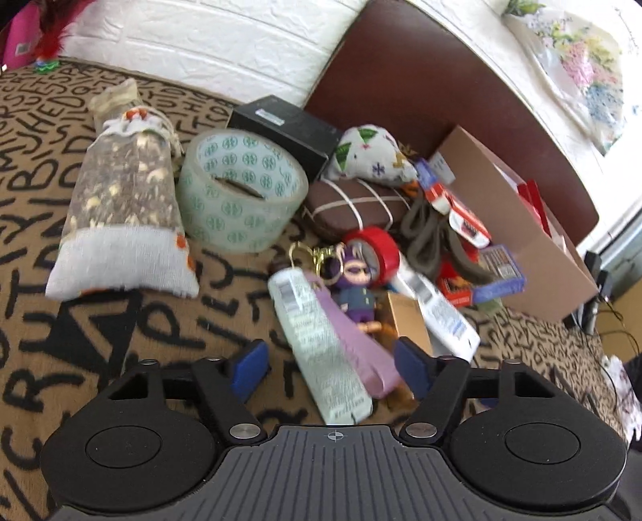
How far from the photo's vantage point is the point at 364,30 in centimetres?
31.8

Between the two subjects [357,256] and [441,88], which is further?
[441,88]

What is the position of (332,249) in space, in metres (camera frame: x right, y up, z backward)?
(0.000, 0.019, -0.246)

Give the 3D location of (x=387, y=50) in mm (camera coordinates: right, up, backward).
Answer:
(78, 322, -343)

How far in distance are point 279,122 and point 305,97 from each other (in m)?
0.19

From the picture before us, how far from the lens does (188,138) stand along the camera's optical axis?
24.9 cm

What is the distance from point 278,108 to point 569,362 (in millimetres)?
615

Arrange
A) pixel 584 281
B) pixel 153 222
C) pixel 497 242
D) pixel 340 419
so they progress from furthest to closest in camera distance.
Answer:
pixel 584 281 > pixel 497 242 > pixel 340 419 > pixel 153 222

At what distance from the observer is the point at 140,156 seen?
13.6 centimetres

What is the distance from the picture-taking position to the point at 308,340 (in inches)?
6.78

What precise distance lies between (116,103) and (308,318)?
254 mm

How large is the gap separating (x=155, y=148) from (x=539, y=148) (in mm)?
649

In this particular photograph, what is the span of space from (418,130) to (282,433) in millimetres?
499

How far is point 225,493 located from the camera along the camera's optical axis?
0.04 meters

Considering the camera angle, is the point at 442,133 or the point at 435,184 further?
the point at 442,133

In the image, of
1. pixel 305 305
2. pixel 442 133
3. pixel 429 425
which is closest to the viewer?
pixel 429 425

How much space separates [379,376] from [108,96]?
1.097ft

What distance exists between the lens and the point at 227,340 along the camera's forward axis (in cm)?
15.7

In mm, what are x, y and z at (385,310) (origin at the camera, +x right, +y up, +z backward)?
(38, -28, -215)

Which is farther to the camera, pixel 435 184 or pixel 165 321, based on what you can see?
pixel 435 184

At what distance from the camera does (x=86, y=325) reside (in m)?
0.11

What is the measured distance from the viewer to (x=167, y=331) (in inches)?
5.47

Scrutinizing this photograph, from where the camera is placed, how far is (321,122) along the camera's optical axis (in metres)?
0.31
